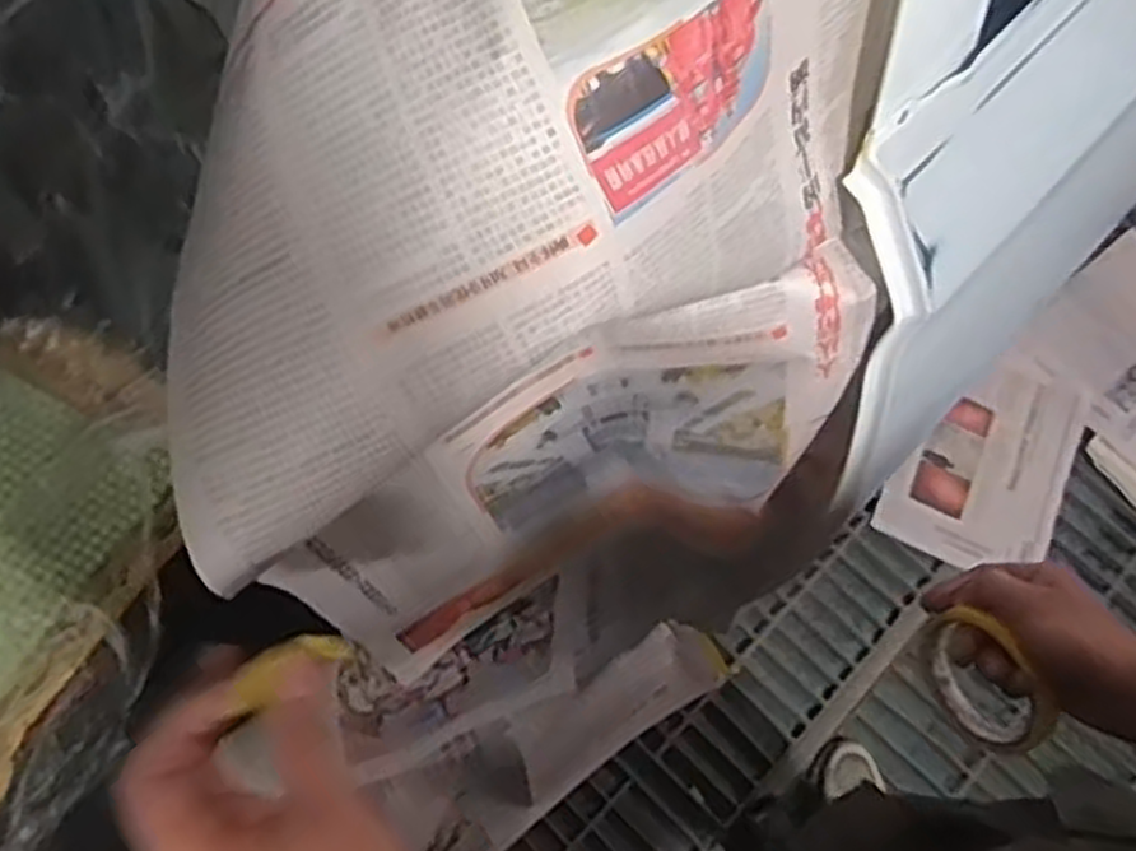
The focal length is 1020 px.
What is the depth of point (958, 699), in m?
0.605
